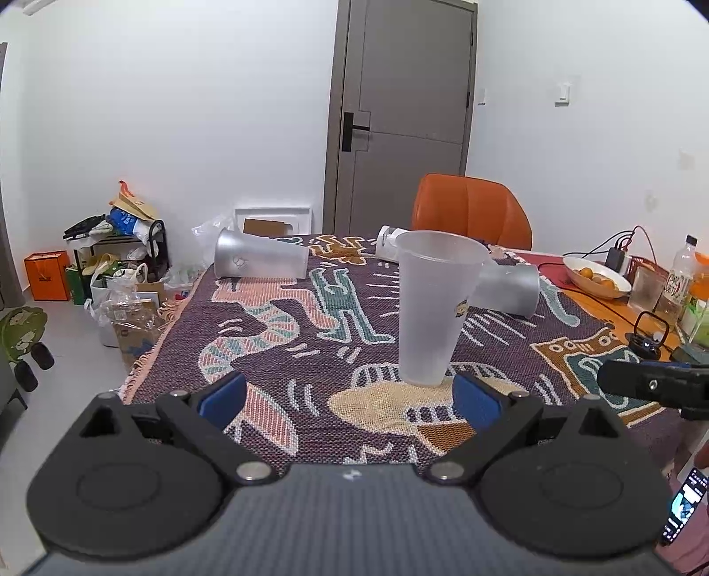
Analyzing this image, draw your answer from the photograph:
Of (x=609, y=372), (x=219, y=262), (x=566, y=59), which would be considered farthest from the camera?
(x=566, y=59)

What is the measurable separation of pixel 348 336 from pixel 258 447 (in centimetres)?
18.9

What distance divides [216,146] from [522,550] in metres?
1.94

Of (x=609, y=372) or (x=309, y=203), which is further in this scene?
(x=309, y=203)

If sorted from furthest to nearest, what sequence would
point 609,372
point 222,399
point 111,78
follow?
point 111,78 > point 609,372 > point 222,399

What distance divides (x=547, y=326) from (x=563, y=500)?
1.592 feet

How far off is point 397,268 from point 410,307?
1.051 ft

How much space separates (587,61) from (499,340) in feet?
4.07

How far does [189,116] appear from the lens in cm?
147.8

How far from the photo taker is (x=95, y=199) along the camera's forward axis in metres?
1.54

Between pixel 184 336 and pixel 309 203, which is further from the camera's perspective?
pixel 309 203

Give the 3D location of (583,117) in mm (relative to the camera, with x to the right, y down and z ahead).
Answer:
(881, -680, 881)

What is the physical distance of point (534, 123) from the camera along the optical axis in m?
1.18

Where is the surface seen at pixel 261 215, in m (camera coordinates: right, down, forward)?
(-0.510, -0.459, 1.785)

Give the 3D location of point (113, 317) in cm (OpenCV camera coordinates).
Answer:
(-94.7, 8.7, 106.0)

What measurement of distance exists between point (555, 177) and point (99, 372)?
220.7cm

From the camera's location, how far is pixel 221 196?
67.70 inches

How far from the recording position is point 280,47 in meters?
1.39

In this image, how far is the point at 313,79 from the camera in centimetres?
150.8

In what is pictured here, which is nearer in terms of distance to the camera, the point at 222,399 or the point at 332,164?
the point at 222,399

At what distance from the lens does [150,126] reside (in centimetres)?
144.6

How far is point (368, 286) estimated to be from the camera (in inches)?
20.69

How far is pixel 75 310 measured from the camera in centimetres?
157.5
